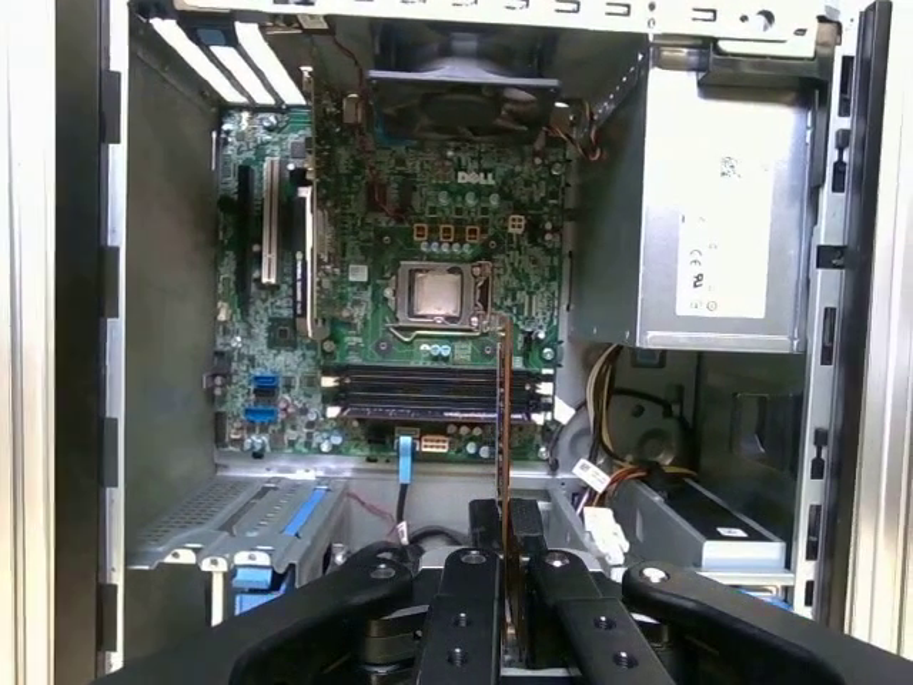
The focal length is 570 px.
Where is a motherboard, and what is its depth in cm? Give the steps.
Pixel: (378, 257)
Endpoints: (217, 269), (559, 287)
Apparent size = √((559 - 217)² + (287 - 269)²) = 342 px
Physical size ≈ 24.4 cm
Depth = focal length · physical size / apparent size = 570 · 24.4 / 342 = 40.7 cm
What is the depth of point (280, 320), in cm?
40.2
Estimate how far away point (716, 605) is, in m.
0.096
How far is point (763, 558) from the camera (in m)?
0.270
